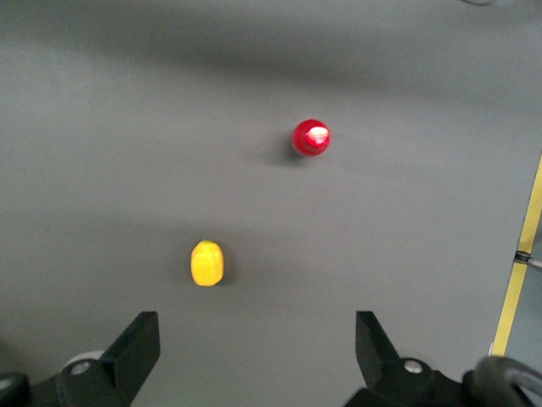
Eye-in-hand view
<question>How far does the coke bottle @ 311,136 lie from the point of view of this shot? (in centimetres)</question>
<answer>The depth is 40.2 centimetres.</answer>
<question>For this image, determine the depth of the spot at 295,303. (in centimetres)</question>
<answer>It's about 60.9 centimetres away.</answer>
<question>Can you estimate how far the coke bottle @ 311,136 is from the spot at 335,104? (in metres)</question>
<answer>Close to 0.183 metres.</answer>
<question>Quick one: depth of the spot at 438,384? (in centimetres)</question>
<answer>Its depth is about 9.2 centimetres.</answer>
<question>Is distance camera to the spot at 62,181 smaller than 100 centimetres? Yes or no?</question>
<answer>Yes.</answer>
